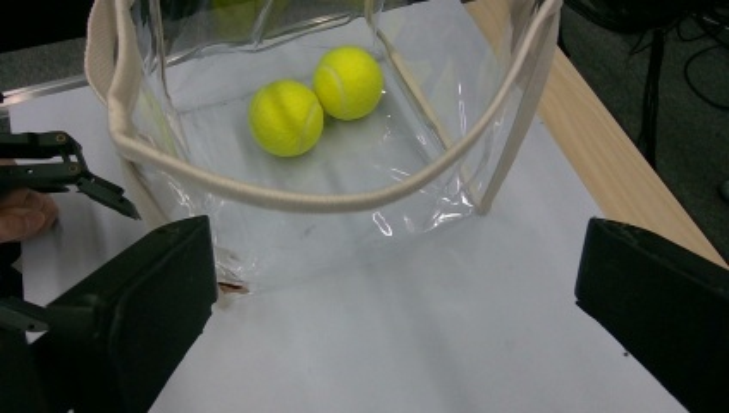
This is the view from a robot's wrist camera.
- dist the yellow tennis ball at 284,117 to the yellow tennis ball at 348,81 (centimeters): 7
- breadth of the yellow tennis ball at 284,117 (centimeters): 6
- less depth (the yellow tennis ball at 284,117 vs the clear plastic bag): yellow tennis ball
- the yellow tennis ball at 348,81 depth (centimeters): 33
